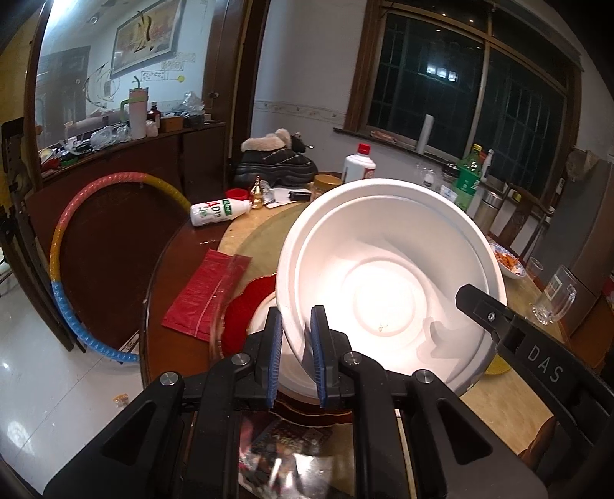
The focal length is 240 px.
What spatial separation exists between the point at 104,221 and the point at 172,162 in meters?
0.52

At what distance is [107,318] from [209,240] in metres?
0.89

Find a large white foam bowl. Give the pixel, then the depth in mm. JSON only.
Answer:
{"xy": [388, 291], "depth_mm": 170}

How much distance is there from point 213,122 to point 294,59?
0.87 m

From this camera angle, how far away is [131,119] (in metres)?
0.81

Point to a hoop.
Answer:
(77,238)

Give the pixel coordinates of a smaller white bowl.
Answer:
(265, 311)

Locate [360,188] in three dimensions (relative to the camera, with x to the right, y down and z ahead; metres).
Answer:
(0.044, -0.044, 0.154)

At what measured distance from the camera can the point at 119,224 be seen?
0.86 m

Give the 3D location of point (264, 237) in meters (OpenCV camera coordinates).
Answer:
(-0.065, -0.030, 0.493)

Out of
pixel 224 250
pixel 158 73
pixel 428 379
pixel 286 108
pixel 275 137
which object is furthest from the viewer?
pixel 286 108

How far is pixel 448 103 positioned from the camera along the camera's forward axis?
1.26 metres

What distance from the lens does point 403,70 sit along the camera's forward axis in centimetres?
128.5

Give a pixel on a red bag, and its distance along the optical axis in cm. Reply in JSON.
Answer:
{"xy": [207, 295], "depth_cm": 33.7}

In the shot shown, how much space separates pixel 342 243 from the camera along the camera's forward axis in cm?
16.8

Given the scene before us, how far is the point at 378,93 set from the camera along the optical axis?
1.46 metres

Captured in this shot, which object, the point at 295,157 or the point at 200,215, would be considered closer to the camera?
the point at 200,215

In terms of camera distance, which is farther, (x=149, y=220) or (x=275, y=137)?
(x=149, y=220)

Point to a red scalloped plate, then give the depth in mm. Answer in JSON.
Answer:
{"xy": [240, 314], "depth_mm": 245}

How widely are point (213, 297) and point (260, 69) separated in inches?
79.54

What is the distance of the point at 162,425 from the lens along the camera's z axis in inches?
1.74

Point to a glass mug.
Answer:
(553, 295)

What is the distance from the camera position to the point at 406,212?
0.16 metres
